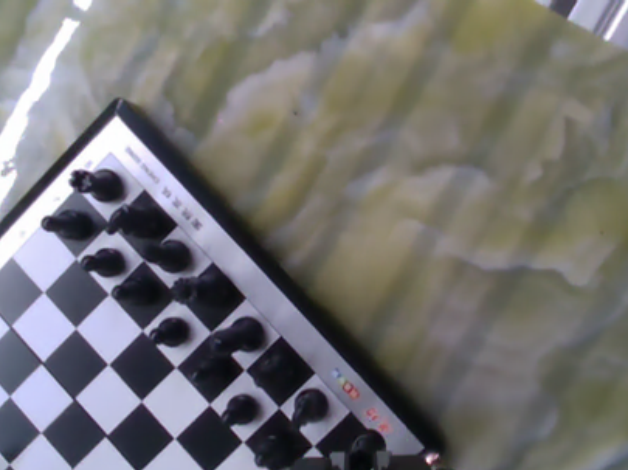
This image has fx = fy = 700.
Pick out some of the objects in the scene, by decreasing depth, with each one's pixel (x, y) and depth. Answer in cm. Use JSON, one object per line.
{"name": "black chess piece", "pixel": [107, 262], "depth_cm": 30.9}
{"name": "black chess piece", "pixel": [67, 224], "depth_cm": 30.9}
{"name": "black chess piece", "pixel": [140, 290], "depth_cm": 30.9}
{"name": "black chess piece", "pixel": [103, 185], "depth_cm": 30.8}
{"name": "black chess piece", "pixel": [172, 332], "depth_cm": 30.7}
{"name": "black chess piece", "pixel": [172, 256], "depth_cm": 30.5}
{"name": "black chess piece", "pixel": [141, 222], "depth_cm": 30.3}
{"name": "black chess piece", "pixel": [241, 410], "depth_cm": 30.1}
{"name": "black chess piece", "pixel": [245, 334], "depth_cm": 29.9}
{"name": "black chess piece", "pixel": [310, 405], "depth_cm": 29.5}

